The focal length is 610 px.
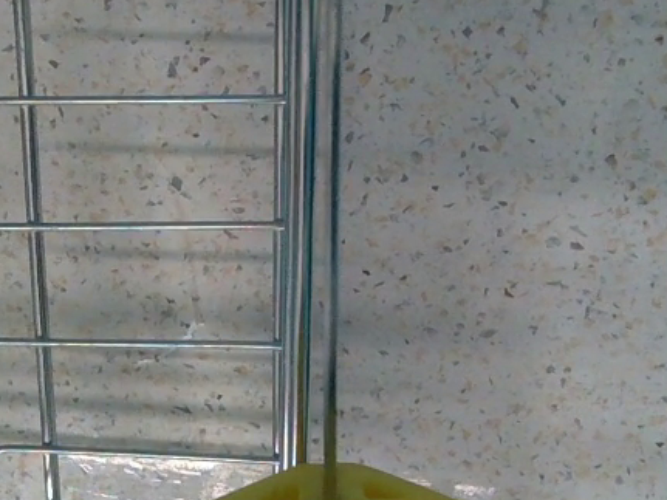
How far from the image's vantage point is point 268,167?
0.171 metres

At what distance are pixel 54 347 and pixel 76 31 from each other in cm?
9.3

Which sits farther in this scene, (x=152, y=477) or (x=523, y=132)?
(x=152, y=477)

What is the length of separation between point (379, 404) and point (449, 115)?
0.085 meters

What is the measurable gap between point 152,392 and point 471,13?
14.2cm

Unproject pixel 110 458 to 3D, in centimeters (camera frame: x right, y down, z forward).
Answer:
(-7.0, 6.6, 18.7)

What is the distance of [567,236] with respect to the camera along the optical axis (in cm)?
16.9

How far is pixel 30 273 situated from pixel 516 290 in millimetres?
143

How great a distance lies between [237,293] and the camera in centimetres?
17.7

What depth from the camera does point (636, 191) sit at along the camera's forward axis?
0.166 m

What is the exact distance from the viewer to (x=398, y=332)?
175 mm

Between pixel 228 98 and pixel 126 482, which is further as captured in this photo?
pixel 126 482

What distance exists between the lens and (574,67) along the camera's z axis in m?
0.163

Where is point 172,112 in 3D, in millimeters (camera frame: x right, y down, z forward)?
(-46, -39, 171)

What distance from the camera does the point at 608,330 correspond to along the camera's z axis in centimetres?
17.2

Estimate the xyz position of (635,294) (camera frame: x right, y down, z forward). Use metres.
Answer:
(0.084, 0.013, 0.170)

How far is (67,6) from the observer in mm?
169

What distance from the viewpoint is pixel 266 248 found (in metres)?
0.174

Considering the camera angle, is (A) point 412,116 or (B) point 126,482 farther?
(B) point 126,482

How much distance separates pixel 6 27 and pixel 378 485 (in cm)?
16.5
